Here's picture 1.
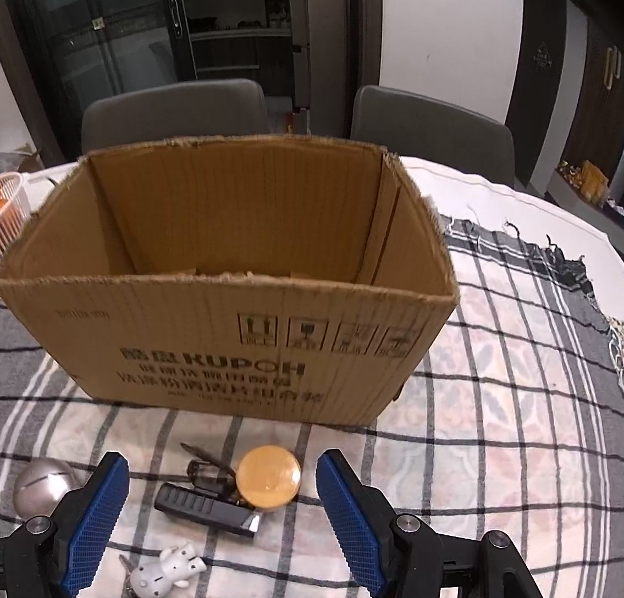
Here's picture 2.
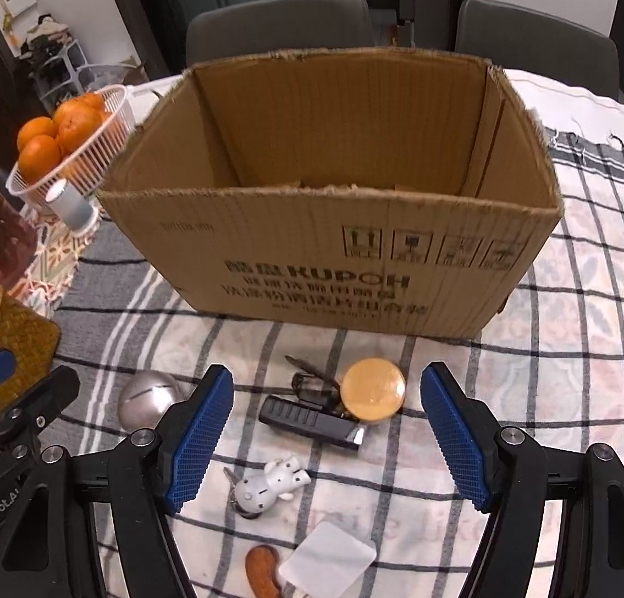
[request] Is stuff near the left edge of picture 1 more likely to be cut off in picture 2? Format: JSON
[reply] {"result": "no"}
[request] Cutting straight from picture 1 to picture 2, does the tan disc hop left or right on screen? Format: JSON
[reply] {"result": "right"}
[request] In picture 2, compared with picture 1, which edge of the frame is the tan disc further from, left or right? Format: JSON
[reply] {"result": "left"}
